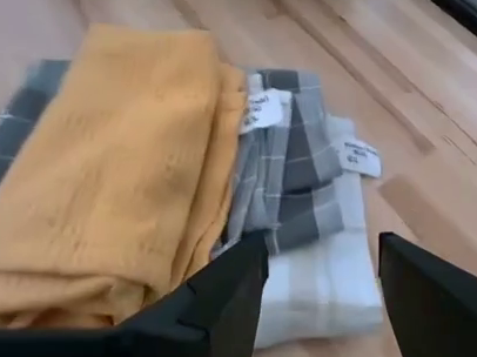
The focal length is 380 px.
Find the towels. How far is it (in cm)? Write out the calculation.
Position in the image: (102, 164)
Endpoints: (17, 153), (213, 245)
Size in pixels = sqrt((213 - 17)**2 + (245 - 153)**2) = 217 px
Real size ~ 14.2 cm
Depth = focal length * real size / size in pixels = 380 * 14.2 / 217 = 24.9 cm
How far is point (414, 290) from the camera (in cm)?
8.4
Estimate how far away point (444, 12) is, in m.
0.51
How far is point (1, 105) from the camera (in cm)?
34.8
